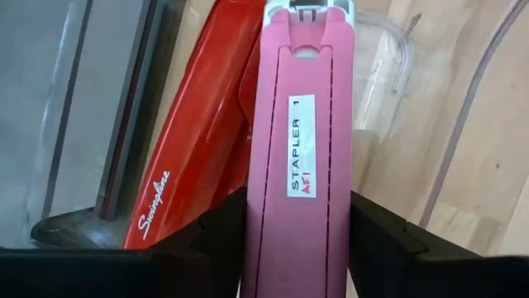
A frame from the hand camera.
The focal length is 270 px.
Along the camera's viewing axis, the pink stapler at (298, 149) is 8.5cm out.
To point right at the pink stapler at (298, 149), I need to shift 0.0cm right and 2.7cm up.
